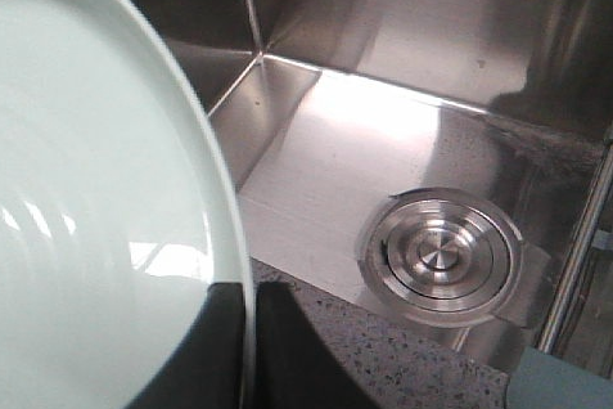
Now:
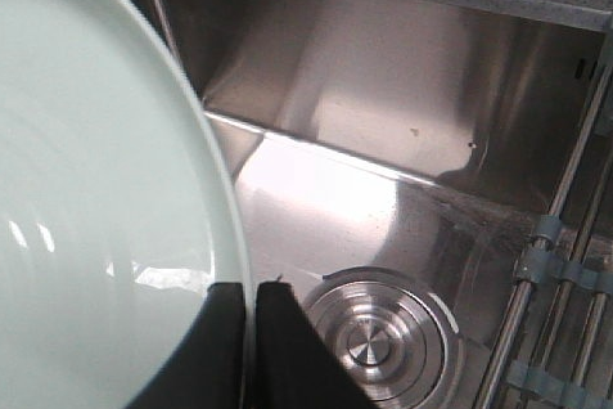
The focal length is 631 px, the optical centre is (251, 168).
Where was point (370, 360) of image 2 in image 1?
[440, 265]
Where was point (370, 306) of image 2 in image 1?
[438, 221]
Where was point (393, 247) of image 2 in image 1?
[458, 171]
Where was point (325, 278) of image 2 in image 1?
[395, 197]
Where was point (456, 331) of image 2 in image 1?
[520, 240]
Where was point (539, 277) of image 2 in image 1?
out of view
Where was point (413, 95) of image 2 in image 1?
[481, 25]
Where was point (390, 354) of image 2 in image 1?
[458, 260]
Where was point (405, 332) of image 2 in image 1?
[472, 242]
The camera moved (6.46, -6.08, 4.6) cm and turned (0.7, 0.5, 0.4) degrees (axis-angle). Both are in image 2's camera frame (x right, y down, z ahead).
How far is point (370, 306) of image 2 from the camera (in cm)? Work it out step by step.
In image 1: (438, 221)
Lens distortion: small
Corrected for the turn = (438, 221) rotated by (-0.7, -0.5, -0.4) degrees = (433, 227)
Disparity in y = 227 − 306 = -79 px
Pixels from centre = 227 − 168 = 59 px
Depth = (focal length × move down − pixels from centre × move ahead) ÷ disparity = (631 × (-6.08) − 59 × 4.6) ÷ (-79) = (-3836.48 − 271.4) ÷ (-79) = -4107.88 ÷ (-79) = 52.0 cm
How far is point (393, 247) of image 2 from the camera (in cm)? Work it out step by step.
In image 1: (458, 171)
Lens distortion: small
Corrected for the turn = (458, 171) rotated by (-0.7, -0.5, -0.4) degrees = (452, 177)
Disparity in y = 177 − 247 = -70 px
Pixels from centre = 177 − 168 = 9 px
Depth = (focal length × move down − pixels from centre × move ahead) ÷ disparity = (631 × (-6.08) − 9 × 4.6) ÷ (-70) = (-3836.48 − 41.4) ÷ (-70) = -3877.88 ÷ (-70) = 55.4 cm
